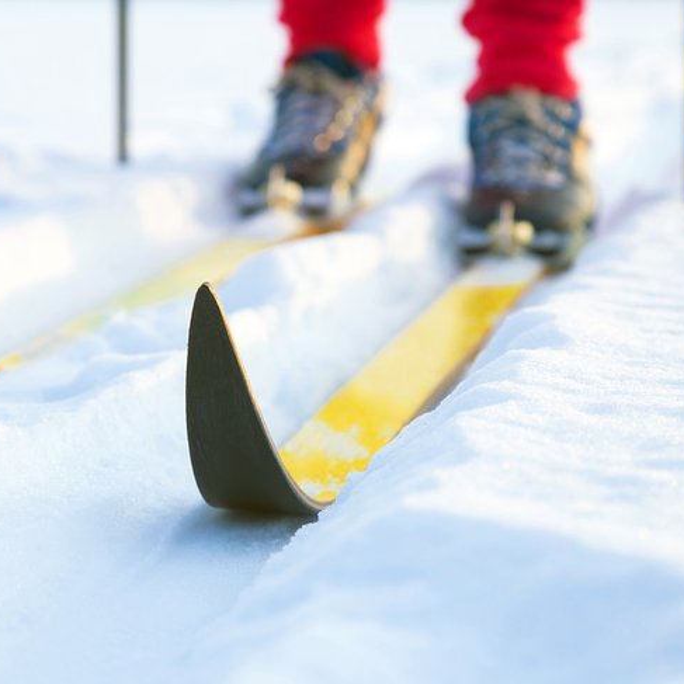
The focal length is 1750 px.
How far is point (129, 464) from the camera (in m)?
1.026
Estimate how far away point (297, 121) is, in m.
1.659
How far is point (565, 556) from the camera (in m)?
0.832
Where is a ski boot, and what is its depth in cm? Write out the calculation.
Position in the image: (528, 177)
Edge pixels: (524, 89), (530, 252)
Size in the image = √((530 − 524)² + (252 − 89)²) = 163 px
Real size ≈ 14.1 cm
Depth = focal length × real size ÷ size in the image = 1750 × 14.1 ÷ 163 = 151.4 cm
